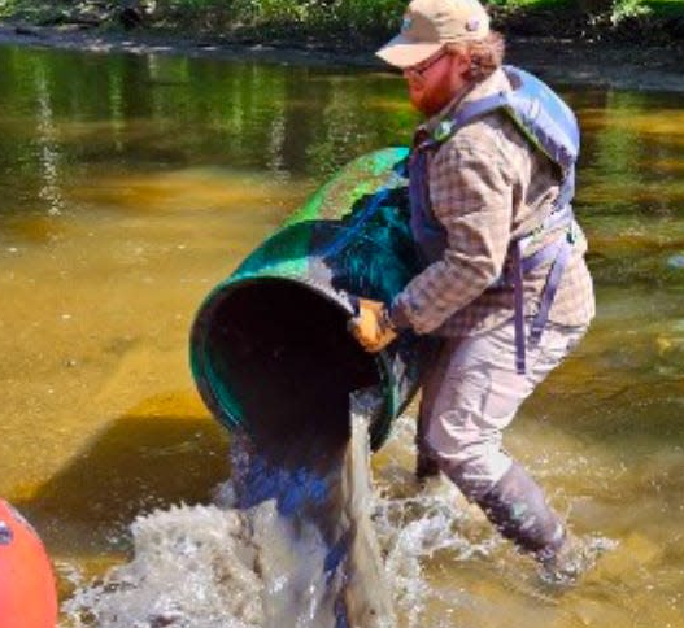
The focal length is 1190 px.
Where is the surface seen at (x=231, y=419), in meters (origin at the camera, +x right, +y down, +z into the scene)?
(-0.42, 0.40, 4.50)

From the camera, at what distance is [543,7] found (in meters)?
22.6

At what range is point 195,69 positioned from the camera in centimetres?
2033

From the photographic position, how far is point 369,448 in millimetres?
4114

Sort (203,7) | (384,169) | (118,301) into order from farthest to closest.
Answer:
(203,7) > (118,301) > (384,169)

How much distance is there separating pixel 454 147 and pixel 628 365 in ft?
9.94

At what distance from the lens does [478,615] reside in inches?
158

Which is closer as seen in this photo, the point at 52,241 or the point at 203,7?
the point at 52,241

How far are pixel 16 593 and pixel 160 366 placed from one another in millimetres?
3267

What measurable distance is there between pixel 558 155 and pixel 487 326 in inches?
24.0

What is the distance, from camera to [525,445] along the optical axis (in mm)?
5247

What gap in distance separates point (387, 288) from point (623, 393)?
2.26 m

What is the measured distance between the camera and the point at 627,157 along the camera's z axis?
455 inches

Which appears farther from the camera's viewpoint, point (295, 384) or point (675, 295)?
point (675, 295)

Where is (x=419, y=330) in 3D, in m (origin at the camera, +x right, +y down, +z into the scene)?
(0.24, 0.05, 3.69)

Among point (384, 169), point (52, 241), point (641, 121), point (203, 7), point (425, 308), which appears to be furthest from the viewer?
point (203, 7)

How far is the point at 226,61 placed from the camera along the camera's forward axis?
855 inches

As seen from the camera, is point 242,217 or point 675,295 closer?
point 675,295

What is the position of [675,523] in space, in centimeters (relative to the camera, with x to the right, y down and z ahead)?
(129, 81, 461)

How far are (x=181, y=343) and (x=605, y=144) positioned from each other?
7.23 metres

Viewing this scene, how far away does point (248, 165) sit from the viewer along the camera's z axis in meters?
11.1

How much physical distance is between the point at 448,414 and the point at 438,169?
0.86m

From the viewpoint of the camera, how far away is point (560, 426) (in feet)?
17.9
